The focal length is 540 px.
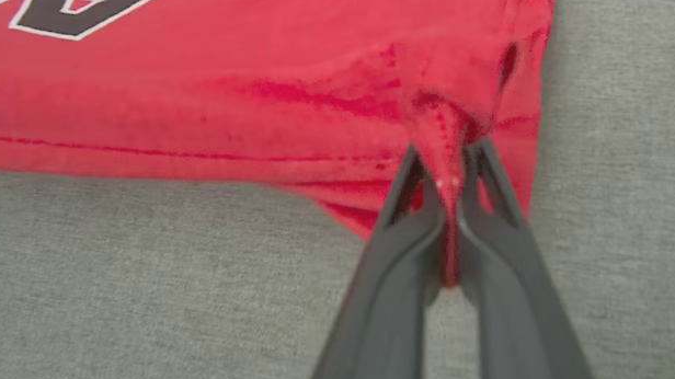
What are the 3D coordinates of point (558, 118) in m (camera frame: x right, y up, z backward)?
(0.078, 0.025, -0.181)

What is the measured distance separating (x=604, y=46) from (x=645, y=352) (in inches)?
4.26

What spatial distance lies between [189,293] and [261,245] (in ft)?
0.099

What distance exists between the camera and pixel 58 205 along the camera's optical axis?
23.9cm

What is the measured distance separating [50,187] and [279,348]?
0.400ft

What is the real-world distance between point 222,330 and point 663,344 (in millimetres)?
143

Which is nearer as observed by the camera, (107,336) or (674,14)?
(674,14)

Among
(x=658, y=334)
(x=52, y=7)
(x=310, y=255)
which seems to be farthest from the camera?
(x=52, y=7)

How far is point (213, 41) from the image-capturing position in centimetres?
21.9

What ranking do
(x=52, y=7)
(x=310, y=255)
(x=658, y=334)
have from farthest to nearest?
1. (x=52, y=7)
2. (x=310, y=255)
3. (x=658, y=334)

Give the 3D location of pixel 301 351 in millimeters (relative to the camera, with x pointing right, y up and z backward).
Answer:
(-11, -52, -188)

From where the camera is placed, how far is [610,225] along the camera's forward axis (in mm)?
165

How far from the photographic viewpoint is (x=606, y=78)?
0.591 feet

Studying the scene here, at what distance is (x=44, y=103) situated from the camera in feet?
0.666

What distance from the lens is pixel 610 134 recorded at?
0.173 meters

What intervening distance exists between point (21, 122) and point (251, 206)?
85 millimetres

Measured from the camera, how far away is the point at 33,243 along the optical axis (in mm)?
237

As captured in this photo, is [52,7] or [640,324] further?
[52,7]

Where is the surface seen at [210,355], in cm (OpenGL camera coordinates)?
(-4.1, -5.5, -19.9)

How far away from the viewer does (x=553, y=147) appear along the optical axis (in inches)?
7.02

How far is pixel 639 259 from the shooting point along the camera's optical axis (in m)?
0.159

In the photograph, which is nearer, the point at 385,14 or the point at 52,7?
the point at 385,14

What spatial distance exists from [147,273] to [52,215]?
2.09 inches
